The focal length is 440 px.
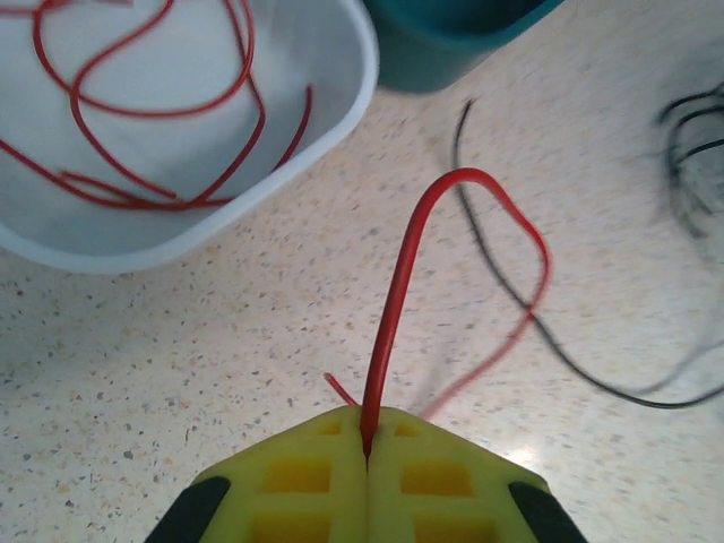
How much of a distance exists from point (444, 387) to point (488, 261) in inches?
2.96

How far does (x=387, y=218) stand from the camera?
24.1cm

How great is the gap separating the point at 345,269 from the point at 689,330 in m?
0.23

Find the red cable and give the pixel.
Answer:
(397, 306)

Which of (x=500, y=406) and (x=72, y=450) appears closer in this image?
(x=72, y=450)

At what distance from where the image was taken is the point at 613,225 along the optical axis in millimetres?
279

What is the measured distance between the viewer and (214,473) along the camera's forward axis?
0.06m

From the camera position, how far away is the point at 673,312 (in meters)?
0.28

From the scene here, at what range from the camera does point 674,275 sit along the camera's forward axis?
0.935ft

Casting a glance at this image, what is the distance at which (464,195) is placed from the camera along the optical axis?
25.6cm

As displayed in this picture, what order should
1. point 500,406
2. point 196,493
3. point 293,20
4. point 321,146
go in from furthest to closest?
point 500,406 → point 293,20 → point 321,146 → point 196,493

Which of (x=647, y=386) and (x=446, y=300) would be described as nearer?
(x=446, y=300)

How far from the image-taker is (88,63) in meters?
0.21

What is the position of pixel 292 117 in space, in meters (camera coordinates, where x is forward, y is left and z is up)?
(0.232, 0.037, 0.081)

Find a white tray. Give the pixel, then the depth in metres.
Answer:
(170, 243), 0.148 metres

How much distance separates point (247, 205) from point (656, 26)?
0.34 metres

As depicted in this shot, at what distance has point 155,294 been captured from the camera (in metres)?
0.21

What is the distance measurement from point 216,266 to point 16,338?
3.49 inches

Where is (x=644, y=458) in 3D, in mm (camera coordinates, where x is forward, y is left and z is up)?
(255, -165, -110)
